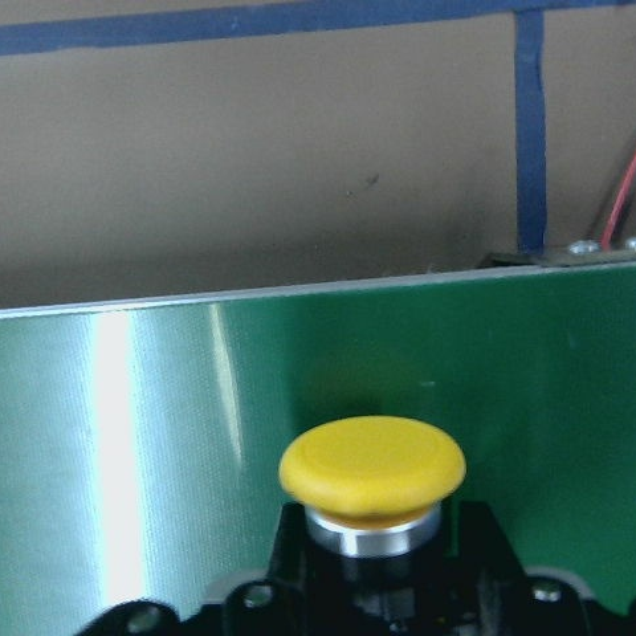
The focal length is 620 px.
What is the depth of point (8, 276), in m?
0.229
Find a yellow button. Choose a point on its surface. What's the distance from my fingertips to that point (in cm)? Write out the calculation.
Where the fingertips would meet: at (384, 539), depth ~ 16.0 cm
Yellow button: at (372, 471), depth ~ 13.5 cm
Ahead = object depth - fingertip depth = 13.5 - 16.0 = -2.5 cm
Right of the fingertips ~ -0.4 cm
Down from the fingertips ~ -2.4 cm
Total distance = sqrt(ahead**2 + right**2 + down**2) = sqrt((-2.5)**2 + (-0.4)**2 + (-2.4)**2) = 3.5 cm
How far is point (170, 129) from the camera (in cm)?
22.0
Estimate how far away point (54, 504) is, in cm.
16.6
